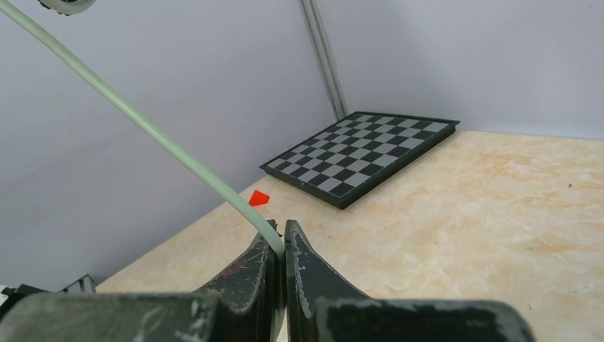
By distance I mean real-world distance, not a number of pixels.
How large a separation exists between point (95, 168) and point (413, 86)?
683 mm

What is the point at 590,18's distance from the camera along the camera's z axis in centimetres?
48.8

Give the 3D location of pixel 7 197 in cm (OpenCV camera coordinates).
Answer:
(-51.8, 4.6, 58.1)

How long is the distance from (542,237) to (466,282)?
0.11 m

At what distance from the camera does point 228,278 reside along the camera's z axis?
84 millimetres

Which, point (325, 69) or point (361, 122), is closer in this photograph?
point (361, 122)

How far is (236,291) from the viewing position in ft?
0.25

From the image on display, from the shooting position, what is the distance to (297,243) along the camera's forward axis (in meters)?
0.11

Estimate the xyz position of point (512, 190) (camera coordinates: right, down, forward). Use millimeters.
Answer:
(296, 28, 488)

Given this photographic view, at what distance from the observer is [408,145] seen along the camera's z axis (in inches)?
26.14

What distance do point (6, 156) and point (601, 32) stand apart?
942 mm

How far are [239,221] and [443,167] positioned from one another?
38.6 cm

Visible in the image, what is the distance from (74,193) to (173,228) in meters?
0.21

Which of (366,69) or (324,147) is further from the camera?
(366,69)

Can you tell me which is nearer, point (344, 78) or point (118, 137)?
point (118, 137)

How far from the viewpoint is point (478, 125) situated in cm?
69.4

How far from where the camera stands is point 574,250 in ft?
1.22

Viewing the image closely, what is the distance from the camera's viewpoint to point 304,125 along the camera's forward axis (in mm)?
922

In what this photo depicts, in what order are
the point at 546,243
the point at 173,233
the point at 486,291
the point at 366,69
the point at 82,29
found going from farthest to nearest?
the point at 366,69 → the point at 173,233 → the point at 82,29 → the point at 546,243 → the point at 486,291

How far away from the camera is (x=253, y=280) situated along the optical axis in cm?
8.3

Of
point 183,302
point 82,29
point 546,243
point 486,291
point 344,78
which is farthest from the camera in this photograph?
point 344,78

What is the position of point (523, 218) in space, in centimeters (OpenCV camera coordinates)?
(27.9, 6.0, 43.5)

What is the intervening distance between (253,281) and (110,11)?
722mm
